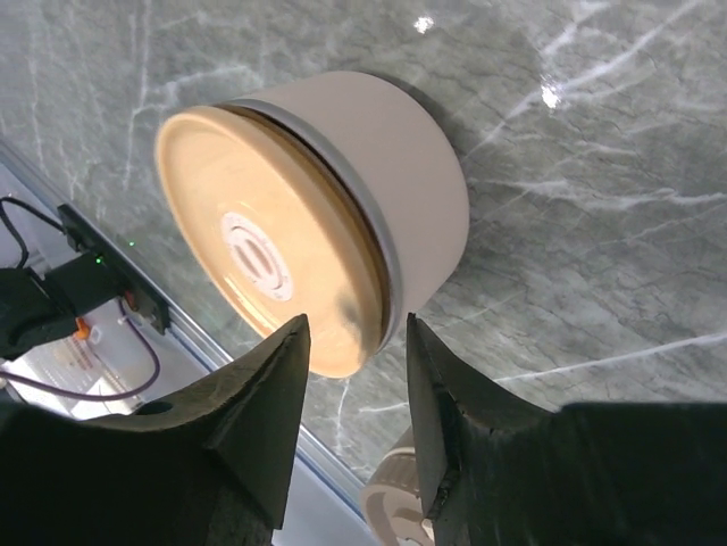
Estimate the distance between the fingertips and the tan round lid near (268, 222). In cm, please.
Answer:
About 4.9 centimetres
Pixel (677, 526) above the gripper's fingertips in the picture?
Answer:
No
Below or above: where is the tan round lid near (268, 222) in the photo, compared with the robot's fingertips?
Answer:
Above
